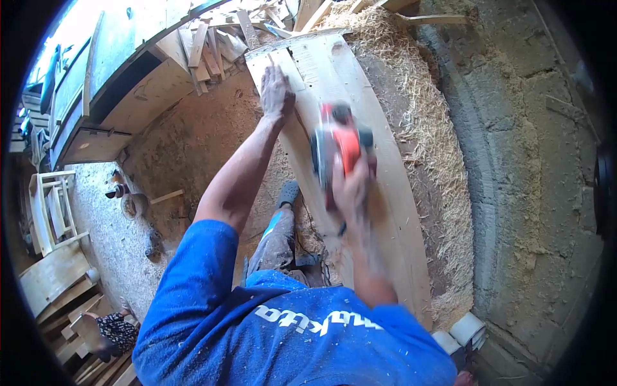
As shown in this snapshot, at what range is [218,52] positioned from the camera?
925mm

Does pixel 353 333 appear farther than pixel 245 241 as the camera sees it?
No

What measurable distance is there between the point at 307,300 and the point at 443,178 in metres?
0.589

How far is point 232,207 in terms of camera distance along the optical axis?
0.285 metres

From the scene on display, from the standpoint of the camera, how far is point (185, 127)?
117.1cm

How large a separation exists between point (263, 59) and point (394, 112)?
426 millimetres

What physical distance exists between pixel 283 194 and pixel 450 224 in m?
0.991

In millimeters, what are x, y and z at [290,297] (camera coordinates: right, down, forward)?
(-32, 191, 313)

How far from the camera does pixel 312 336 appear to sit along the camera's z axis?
216 mm

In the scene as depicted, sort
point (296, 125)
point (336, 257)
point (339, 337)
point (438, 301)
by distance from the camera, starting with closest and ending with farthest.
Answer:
point (339, 337) < point (296, 125) < point (336, 257) < point (438, 301)

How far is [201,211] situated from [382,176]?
1.495ft

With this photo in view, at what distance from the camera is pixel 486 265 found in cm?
64.5

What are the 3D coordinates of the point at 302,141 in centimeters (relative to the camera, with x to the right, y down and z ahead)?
(-1.4, -12.2, 48.6)

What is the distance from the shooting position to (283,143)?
0.505 m

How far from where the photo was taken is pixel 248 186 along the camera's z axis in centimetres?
32.3

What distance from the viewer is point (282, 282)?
0.556 m

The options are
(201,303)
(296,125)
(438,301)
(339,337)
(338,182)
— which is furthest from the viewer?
(438,301)

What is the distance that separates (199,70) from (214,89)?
9.51 inches

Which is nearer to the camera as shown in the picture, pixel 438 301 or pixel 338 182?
pixel 338 182

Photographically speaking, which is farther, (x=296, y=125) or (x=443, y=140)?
(x=443, y=140)

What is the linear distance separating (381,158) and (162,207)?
61.68 inches

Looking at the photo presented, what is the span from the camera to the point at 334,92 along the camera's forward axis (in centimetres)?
48.7

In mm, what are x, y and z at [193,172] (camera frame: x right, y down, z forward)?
(-822, -125, 1236)
